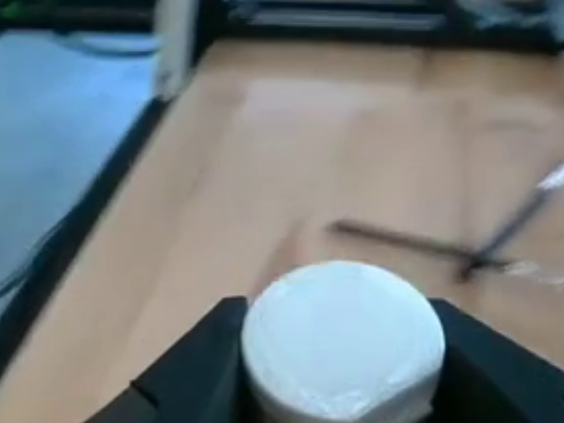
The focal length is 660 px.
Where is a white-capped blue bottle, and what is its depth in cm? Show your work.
Position in the image: (341, 323)
Edge pixels: (259, 418), (425, 418)
Size in pixels = 425 - 259 = 166 px
Actual size: about 2.2 cm
Depth = focal length * actual size / size in pixels = 660 * 2.2 / 166 = 8.7 cm
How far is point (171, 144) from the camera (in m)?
0.476
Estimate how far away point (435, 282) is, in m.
0.359
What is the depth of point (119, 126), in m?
0.500
